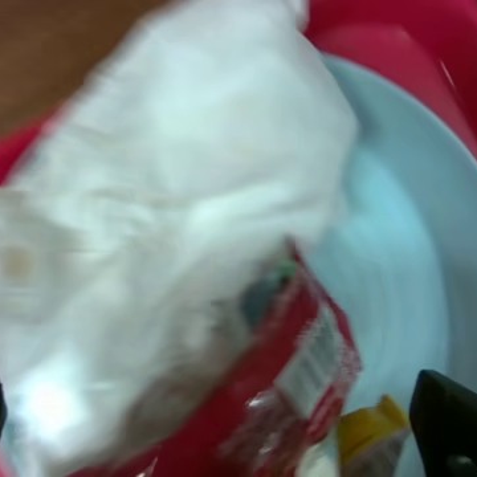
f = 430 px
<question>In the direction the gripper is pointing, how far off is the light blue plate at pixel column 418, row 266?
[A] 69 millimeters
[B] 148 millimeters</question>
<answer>[A] 69 millimeters</answer>
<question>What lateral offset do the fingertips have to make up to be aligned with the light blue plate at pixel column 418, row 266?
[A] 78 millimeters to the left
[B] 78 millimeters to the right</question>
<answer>[B] 78 millimeters to the right</answer>
